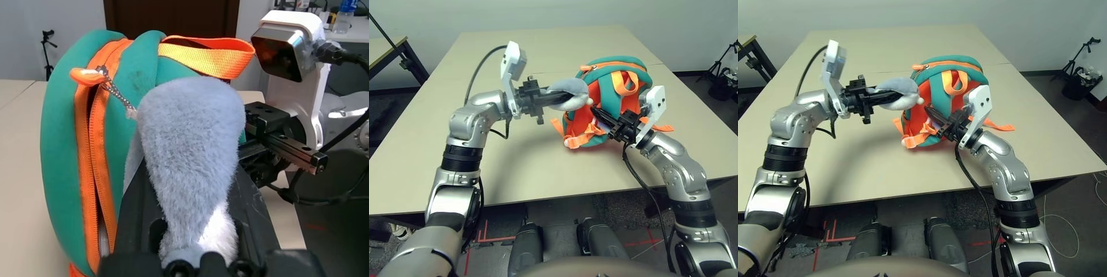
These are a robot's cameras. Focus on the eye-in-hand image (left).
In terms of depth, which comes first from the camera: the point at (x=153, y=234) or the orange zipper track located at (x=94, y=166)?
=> The point at (x=153, y=234)
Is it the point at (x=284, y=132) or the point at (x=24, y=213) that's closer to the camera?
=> The point at (x=284, y=132)
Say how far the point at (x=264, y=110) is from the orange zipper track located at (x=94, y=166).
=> 148 mm
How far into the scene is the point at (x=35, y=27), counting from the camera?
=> 2642 mm
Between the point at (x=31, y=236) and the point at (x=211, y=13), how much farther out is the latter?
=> 2032 mm
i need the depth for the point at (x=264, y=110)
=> 249 mm
